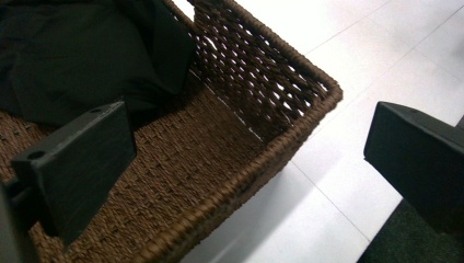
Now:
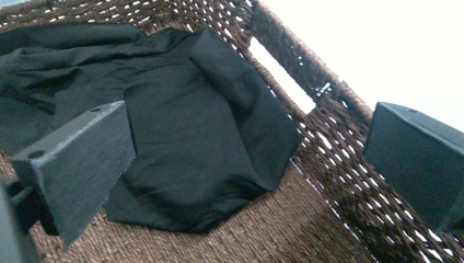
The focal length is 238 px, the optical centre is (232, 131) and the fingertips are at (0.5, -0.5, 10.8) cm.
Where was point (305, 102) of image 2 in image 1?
[190, 10]
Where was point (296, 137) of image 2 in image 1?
[191, 46]
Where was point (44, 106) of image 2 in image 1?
out of view
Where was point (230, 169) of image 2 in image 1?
[133, 72]
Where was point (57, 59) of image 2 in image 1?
out of view
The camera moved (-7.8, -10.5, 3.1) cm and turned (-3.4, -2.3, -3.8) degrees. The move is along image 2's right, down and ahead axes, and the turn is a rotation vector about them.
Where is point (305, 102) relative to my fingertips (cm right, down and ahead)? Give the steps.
In image 1: (190, 10)
Lens distortion: small
With the camera's turn undone = (190, 10) rotated by (3.4, 2.3, 3.8) degrees = (207, -10)
Shift in y = -10 - 102 = -112 px
Pixels from centre = -10 - 131 = -141 px
Depth = (focal length · move down - pixels from centre · move ahead) / shift = (238 · (-10.5) - (-141) · 3.1) / (-112) = (-2499 - (-437.1)) / (-112) = -2061.9 / (-112) = 18.4 cm
Right of the camera = (x - centre x) · depth / focal length = (305 - 232) · 18.4 / 238 = 5.6 cm
Down from the camera = (y - centre y) · depth / focal length = (102 - 131) · 18.4 / 238 = -2.2 cm
Offset = (right, down, depth) - fingertips = (5.6, -2.2, 18.4) - (0.5, -0.5, 10.8) = (5.1, -1.7, 7.6) cm
Between the fingers? no
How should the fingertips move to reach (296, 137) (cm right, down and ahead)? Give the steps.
In image 1: (191, 46)
Lens distortion: small
With the camera's turn undone = (191, 46) rotated by (3.4, 2.3, 3.8) degrees = (206, 28)
Shift in y = 28 - 137 = -109 px
Pixels from centre = 28 - 131 = -103 px
Depth = (focal length · move down - pixels from centre · move ahead) / shift = (238 · (-10.5) - (-103) · 3.1) / (-109) = (-2499 - (-319.3)) / (-109) = -2179.7 / (-109) = 20.0 cm
Right of the camera = (x - centre x) · depth / focal length = (296 - 232) · 20.0 / 238 = 5.4 cm
Down from the camera = (y - centre y) · depth / focal length = (137 - 131) · 20.0 / 238 = 0.5 cm
Offset = (right, down, depth) - fingertips = (5.4, 0.5, 20.0) - (0.5, -0.5, 10.8) = (4.9, 1.0, 9.2) cm
Between the fingers? no
